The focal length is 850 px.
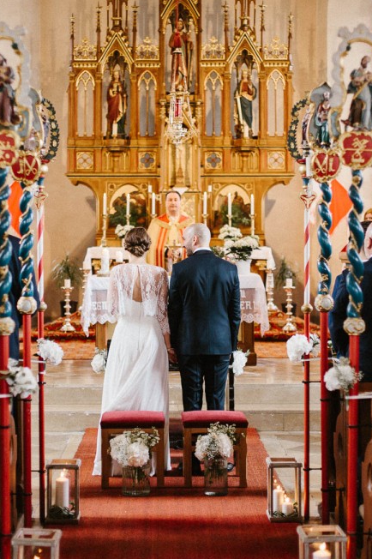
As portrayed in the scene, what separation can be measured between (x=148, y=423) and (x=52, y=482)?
2.65 feet

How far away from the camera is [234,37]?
12.8 m

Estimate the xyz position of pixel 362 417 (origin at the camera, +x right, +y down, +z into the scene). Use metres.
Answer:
(0.96, 0.75, 4.67)

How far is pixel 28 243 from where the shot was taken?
200 inches

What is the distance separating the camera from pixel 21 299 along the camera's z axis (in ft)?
16.1

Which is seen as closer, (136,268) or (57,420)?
(136,268)

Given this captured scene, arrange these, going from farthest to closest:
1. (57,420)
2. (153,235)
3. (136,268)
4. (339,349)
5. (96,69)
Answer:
1. (96,69)
2. (153,235)
3. (57,420)
4. (136,268)
5. (339,349)

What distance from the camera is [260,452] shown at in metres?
7.02

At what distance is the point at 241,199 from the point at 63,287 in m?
3.19

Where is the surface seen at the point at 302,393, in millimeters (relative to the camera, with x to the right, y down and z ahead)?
(1112, 1086, 8203)

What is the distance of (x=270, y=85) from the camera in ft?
44.0

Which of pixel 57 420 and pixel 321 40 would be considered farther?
pixel 321 40

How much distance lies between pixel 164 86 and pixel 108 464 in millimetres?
8026

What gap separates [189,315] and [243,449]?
3.29ft

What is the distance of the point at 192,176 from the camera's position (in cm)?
1252

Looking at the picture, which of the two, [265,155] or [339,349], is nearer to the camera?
[339,349]

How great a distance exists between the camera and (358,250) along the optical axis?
4.11 m

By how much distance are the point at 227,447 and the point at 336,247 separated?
8621 millimetres

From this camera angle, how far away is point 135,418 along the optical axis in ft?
18.7

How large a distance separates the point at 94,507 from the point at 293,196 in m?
9.57

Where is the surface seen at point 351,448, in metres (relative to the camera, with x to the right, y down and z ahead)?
(0.79, 0.80, 4.07)

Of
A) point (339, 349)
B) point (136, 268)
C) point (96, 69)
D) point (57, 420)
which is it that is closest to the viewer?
point (339, 349)

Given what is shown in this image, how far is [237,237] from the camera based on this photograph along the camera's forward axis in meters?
10.2
